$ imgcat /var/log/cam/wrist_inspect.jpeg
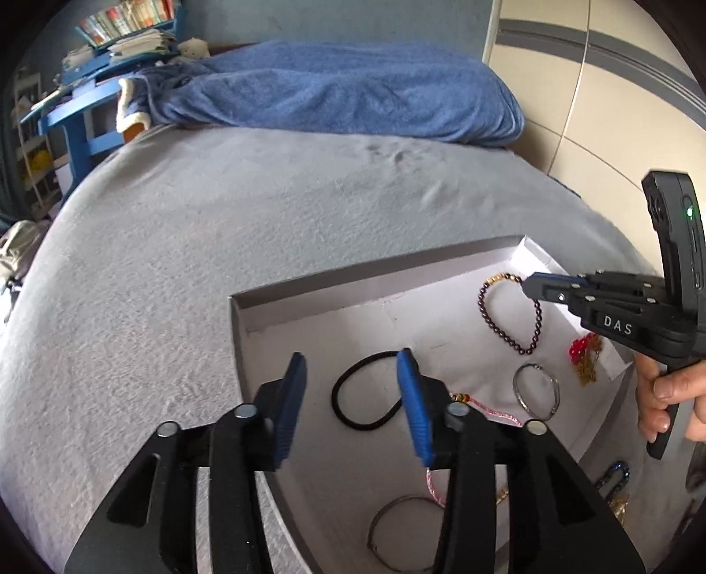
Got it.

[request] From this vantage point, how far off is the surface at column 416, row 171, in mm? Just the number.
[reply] 444
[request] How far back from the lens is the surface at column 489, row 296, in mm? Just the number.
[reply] 224
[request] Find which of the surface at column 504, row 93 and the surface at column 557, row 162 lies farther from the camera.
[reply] surface at column 557, row 162
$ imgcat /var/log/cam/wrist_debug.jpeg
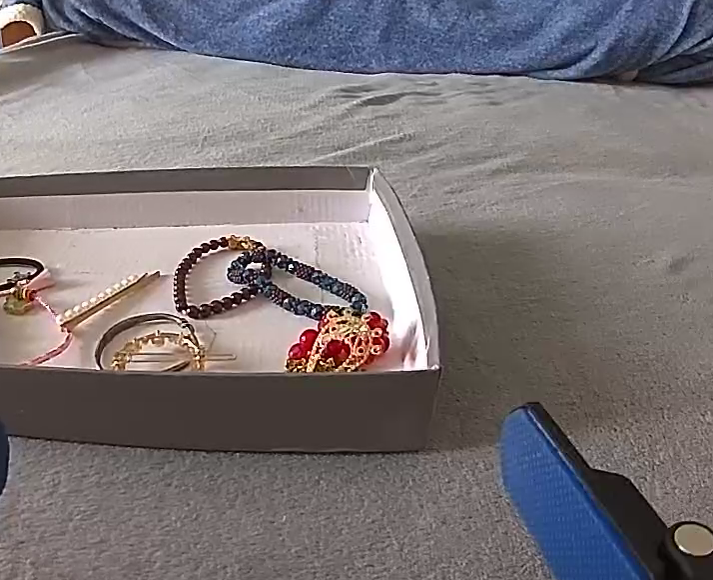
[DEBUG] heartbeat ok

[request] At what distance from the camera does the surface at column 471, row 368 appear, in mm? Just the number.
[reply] 259
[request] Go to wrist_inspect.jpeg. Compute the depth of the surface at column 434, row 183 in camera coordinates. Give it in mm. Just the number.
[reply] 419
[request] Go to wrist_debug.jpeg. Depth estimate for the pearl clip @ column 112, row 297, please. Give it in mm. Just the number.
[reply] 284
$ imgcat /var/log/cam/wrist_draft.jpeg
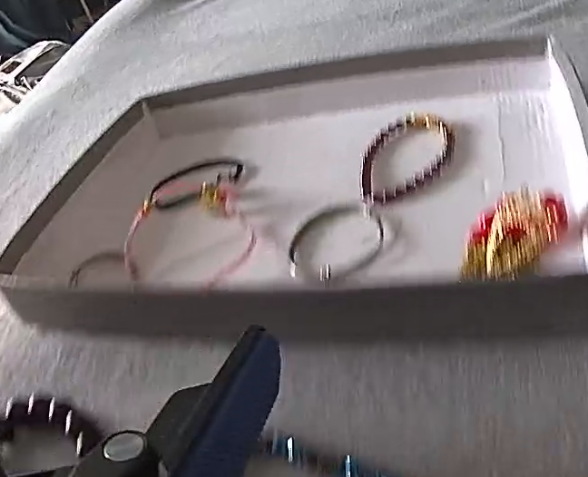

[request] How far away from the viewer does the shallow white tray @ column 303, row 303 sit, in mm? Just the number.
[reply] 197
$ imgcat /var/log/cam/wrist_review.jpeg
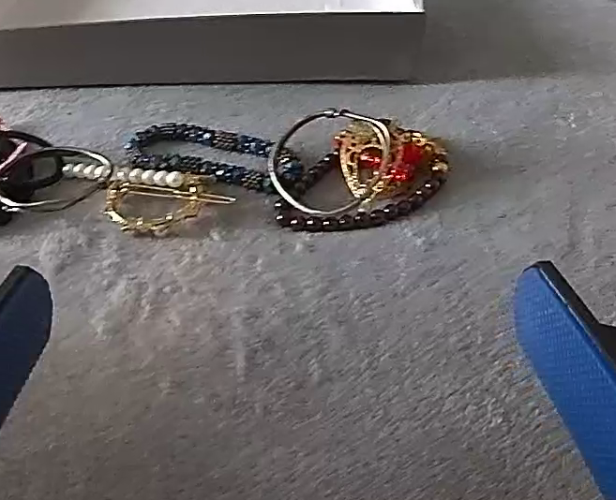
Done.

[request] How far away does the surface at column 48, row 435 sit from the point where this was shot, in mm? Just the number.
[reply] 140
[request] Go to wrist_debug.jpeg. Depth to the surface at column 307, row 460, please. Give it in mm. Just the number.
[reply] 209
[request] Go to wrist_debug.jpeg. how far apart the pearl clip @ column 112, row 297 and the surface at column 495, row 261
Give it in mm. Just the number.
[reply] 208
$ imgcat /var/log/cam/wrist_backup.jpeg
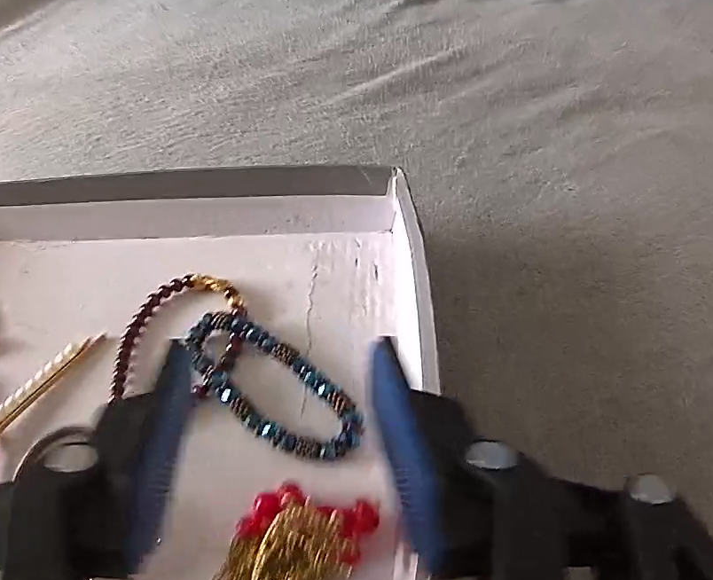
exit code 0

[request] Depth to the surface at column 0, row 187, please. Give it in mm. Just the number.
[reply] 225
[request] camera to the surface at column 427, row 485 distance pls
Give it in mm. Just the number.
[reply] 82
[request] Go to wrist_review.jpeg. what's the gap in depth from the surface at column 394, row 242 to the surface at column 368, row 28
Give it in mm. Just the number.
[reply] 59
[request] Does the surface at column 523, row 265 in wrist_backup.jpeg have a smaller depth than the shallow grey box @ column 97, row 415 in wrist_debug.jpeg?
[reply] no
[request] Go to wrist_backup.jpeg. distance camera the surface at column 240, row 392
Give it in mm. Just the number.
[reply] 188
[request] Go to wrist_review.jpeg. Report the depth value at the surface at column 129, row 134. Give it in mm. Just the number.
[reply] 248
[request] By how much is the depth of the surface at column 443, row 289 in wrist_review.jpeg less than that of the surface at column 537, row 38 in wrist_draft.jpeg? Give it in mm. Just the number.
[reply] 106
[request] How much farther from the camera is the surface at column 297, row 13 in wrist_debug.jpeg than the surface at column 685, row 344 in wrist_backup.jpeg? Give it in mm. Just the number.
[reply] 727
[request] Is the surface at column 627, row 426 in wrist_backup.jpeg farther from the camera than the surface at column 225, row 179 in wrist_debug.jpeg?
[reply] no
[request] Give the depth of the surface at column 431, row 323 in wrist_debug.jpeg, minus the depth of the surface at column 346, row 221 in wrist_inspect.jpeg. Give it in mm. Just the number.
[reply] -70
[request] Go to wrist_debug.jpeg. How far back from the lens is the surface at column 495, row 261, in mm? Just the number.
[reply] 345
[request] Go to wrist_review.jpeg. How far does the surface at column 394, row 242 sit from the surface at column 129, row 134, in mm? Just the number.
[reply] 131
